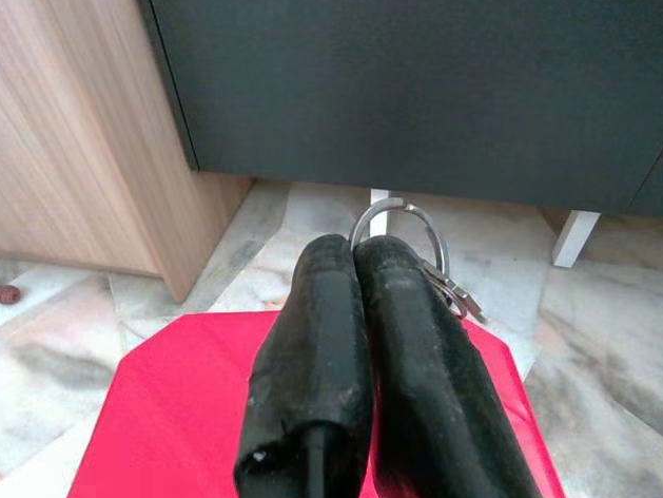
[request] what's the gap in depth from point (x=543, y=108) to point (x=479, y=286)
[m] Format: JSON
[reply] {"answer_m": 0.275}
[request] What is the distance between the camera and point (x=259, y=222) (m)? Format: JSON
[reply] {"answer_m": 1.043}
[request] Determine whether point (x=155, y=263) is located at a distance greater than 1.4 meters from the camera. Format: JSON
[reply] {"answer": false}
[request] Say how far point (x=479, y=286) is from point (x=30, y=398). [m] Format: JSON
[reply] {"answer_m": 0.869}
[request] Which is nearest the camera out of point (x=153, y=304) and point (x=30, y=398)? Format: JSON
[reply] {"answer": "point (x=30, y=398)"}
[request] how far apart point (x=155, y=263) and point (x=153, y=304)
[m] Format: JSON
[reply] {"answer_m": 0.131}
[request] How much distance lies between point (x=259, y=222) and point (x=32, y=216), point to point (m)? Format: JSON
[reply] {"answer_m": 0.463}
